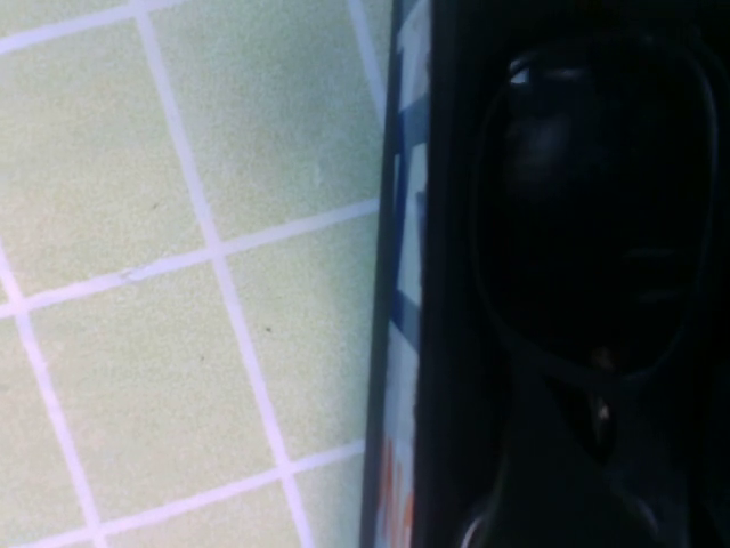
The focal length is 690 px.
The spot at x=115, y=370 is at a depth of 140mm.
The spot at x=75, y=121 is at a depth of 135mm.
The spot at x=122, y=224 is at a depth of 137mm.
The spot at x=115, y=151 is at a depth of 136mm.
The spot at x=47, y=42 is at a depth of 133mm.
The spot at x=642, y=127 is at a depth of 136mm.
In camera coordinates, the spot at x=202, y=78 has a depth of 136mm.
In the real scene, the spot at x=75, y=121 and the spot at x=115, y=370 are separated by 49mm, point to point.
